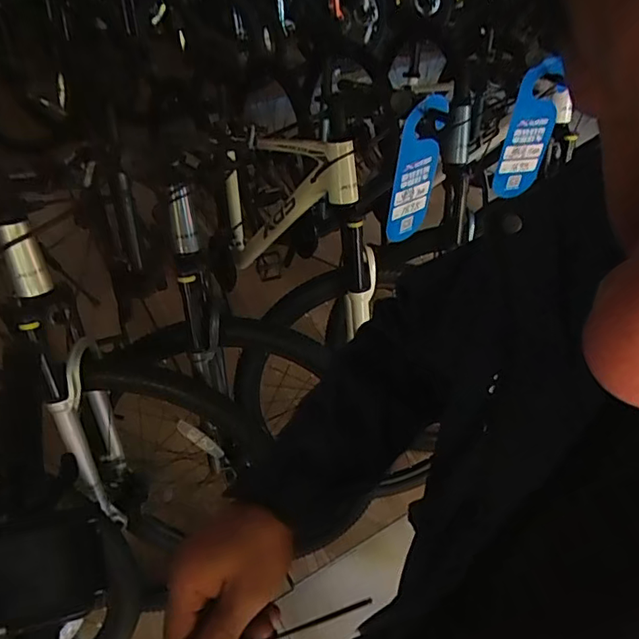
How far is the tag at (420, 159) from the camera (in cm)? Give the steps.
Edges: (431, 94), (404, 240)
Actual size ≈ 25.4 cm
Apparent size = sqrt((431 - 404)^2 + (240 - 94)^2) = 148 px
Focal length ≈ 520 px
Distance = focal length * actual size / apparent size = 520 * 25.4 / 148 = 89.2 cm
